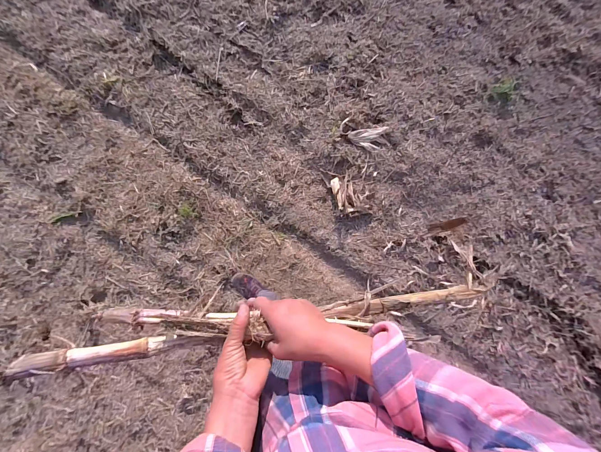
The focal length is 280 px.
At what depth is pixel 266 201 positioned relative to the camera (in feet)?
3.961

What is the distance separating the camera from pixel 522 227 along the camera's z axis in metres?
1.128

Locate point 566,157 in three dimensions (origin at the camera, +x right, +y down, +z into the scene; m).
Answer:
(1.060, -0.274, 1.103)

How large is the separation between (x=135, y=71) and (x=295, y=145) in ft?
2.404

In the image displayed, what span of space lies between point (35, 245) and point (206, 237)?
654mm

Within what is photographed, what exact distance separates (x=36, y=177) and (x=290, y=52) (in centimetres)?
116.0

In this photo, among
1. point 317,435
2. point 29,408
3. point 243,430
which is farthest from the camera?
point 29,408

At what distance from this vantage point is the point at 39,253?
1101mm

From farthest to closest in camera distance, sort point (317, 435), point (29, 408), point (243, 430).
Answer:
point (29, 408) > point (243, 430) > point (317, 435)

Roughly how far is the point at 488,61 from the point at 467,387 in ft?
4.447

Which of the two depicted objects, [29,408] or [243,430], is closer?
[243,430]

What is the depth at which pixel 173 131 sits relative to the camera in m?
1.185

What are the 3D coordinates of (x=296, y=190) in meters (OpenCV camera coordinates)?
(-0.019, -0.154, 1.218)

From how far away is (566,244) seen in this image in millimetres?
1084

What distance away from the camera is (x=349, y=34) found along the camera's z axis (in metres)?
1.181

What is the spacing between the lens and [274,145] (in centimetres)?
122.9

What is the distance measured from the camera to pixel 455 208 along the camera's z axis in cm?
118.6

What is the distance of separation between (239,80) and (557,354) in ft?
5.478

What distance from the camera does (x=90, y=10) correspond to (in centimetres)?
111.3

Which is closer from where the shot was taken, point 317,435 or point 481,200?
point 317,435

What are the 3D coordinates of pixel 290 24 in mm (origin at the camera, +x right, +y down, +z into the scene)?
(-43, -856, 1181)

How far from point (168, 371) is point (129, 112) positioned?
1064 mm

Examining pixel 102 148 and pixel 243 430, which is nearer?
pixel 243 430
